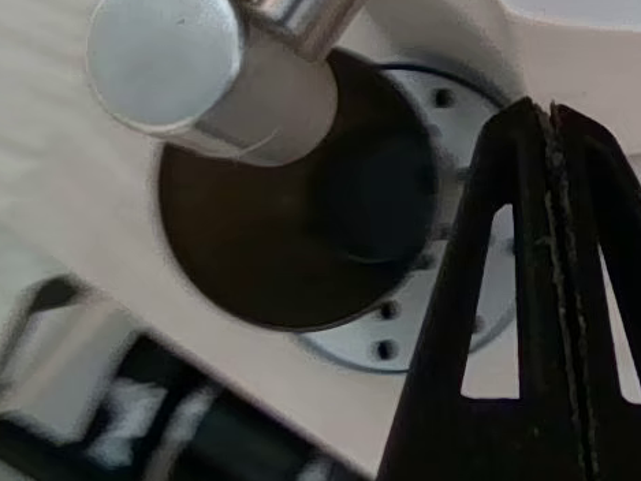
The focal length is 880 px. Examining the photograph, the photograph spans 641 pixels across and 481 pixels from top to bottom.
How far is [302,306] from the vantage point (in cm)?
22.8

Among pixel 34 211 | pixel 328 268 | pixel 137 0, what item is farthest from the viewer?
pixel 34 211

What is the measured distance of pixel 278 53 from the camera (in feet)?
0.436

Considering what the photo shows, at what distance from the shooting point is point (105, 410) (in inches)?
39.57

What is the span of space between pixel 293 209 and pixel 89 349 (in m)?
0.807

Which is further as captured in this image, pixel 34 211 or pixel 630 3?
pixel 34 211

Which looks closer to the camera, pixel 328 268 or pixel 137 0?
pixel 137 0

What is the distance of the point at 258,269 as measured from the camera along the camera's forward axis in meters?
0.230

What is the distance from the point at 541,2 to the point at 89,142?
30.9 centimetres

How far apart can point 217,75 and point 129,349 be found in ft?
2.947

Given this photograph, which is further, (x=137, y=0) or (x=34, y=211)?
(x=34, y=211)

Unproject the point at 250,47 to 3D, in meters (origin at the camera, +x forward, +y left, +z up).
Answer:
(0.123, 0.009, 0.027)

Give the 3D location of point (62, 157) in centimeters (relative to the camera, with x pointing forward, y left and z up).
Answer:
(42.1, 11.5, 3.9)

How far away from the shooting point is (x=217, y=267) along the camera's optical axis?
23.2 centimetres

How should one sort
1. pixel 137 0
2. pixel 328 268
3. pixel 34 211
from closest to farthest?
pixel 137 0
pixel 328 268
pixel 34 211

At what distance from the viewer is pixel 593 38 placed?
0.145 metres

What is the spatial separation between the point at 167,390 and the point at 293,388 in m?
0.628

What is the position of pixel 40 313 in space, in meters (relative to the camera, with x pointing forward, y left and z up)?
(1.039, 0.302, -0.077)

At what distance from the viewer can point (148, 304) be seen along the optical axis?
0.406m

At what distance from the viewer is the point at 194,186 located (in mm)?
232

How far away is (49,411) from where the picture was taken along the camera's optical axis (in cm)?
99.9

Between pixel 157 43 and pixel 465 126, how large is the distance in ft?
0.683

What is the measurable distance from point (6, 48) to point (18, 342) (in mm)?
668
